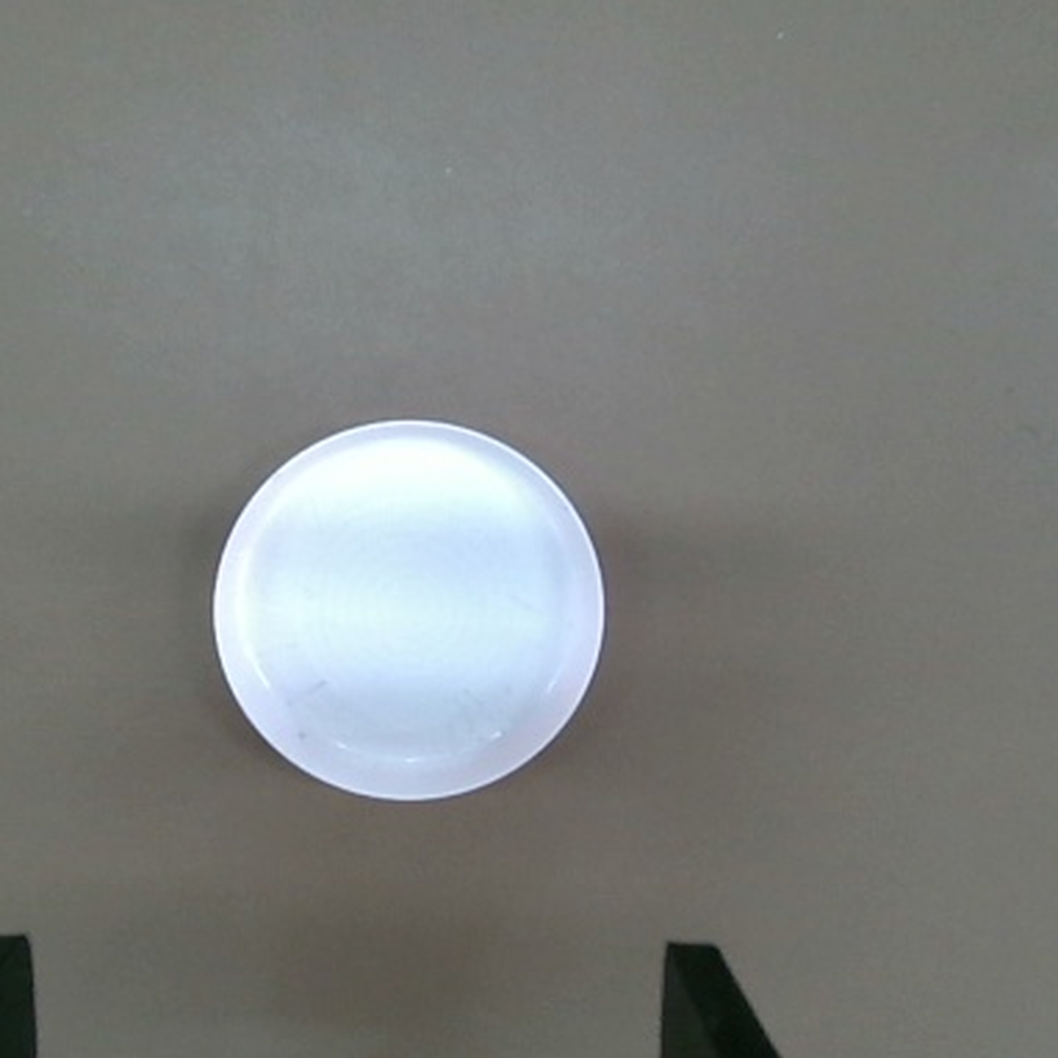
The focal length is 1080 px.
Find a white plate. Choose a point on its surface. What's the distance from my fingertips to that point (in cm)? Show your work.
Where the fingertips would meet: at (357, 968), depth ~ 16.4 cm
White plate: at (411, 602), depth ~ 52.6 cm
Ahead = object depth - fingertip depth = 52.6 - 16.4 = 36.2 cm
Right of the fingertips ~ 0.3 cm
Down from the fingertips ~ -4.8 cm
Distance = sqrt(ahead**2 + right**2 + down**2) = sqrt(36.2**2 + 0.3**2 + (-4.8)**2) = 36.5 cm
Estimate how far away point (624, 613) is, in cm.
53.1
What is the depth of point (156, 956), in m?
0.56
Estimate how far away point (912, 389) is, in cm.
51.3
